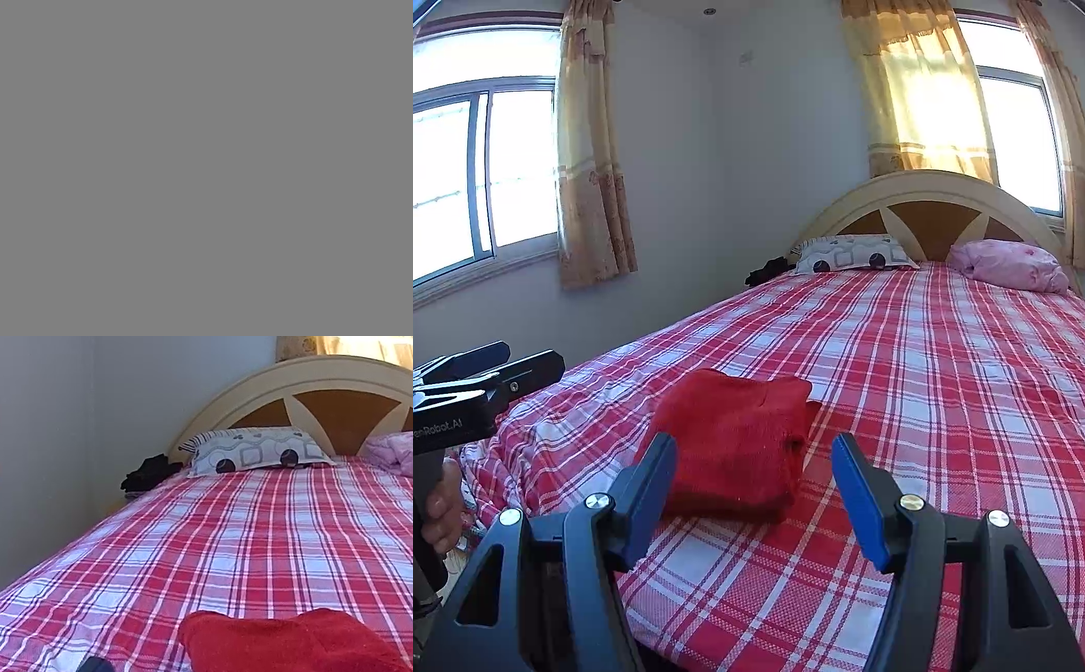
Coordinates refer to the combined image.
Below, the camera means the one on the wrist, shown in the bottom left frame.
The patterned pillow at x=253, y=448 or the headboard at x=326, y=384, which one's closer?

patterned pillow

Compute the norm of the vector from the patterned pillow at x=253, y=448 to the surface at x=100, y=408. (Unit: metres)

1.2

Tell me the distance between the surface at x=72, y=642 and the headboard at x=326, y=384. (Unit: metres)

1.7

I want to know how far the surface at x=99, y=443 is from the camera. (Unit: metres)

2.2

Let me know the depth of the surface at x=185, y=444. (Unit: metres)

1.7

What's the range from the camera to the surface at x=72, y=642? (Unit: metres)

0.4

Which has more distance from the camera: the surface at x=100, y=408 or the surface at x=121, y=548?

surface at x=100, y=408

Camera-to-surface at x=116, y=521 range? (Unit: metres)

1.0

